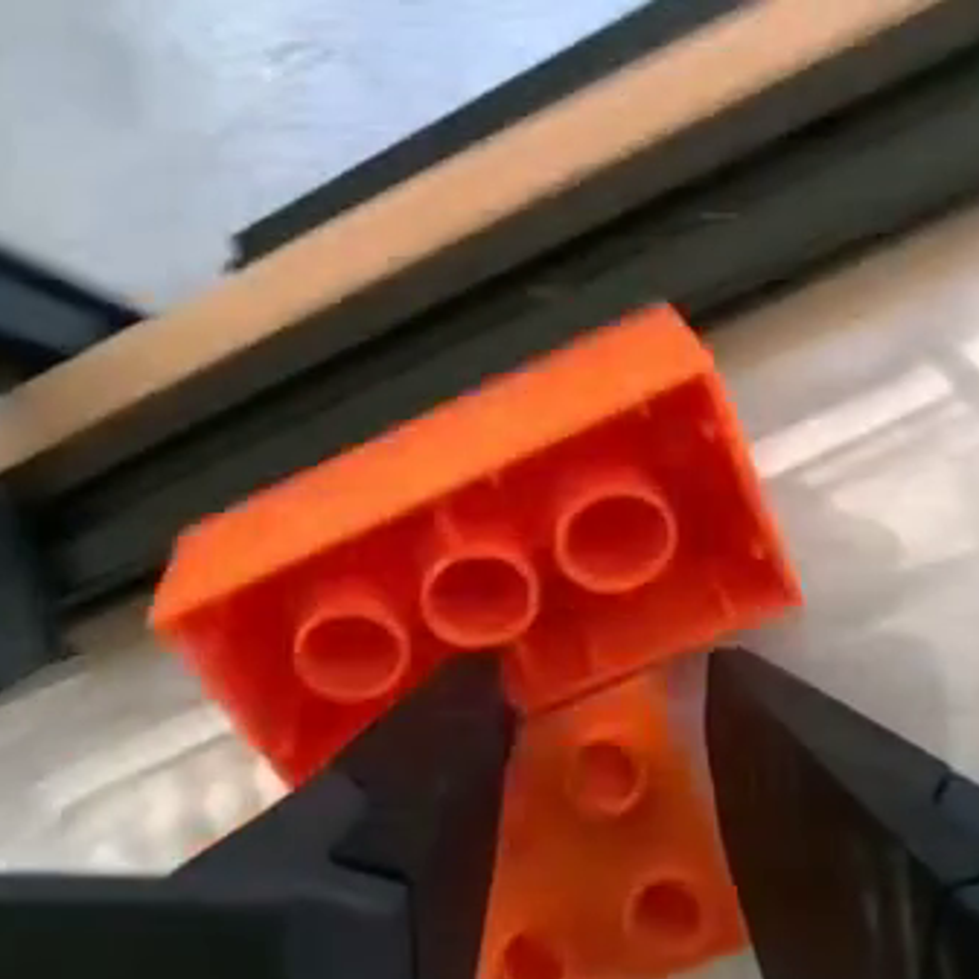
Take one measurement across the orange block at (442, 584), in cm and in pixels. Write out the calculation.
Actual span ~ 5.9 cm
Edge pixels: (211, 692), (742, 445)
Apparent span = sqrt((742 - 211)**2 + (692 - 445)**2) = 586 px
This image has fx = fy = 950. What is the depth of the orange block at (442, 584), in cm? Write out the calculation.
Depth = focal length * actual span / apparent span = 950 * 5.9 / 586 = 9.6 cm
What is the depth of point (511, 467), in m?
0.09
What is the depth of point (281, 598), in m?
0.10
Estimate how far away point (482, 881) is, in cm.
8.9
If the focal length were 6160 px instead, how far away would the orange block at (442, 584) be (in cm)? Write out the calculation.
Depth = focal length * actual span / apparent span = 6160 * 5.9 / 586 = 62.0 cm
